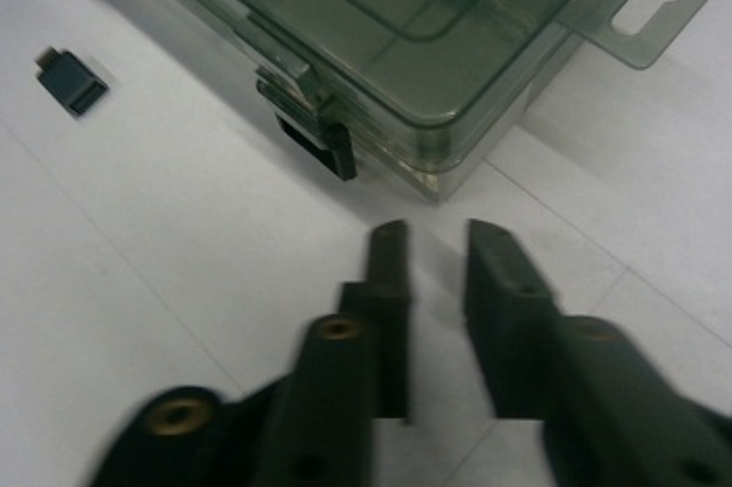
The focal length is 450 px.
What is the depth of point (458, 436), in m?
0.113
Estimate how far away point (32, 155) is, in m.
0.151
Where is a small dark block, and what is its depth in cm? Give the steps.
Position in the image: (71, 82)
Endpoints: (51, 95), (84, 63)
Size in pixels = sqrt((84 - 51)^2 + (95 - 63)^2) = 46 px
Physical size: about 1.5 cm
Depth = focal length * physical size / size in pixels = 450 * 1.5 / 46 = 14.7 cm
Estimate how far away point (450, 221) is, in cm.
12.6
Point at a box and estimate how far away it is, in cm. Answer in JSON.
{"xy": [423, 50], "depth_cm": 8.7}
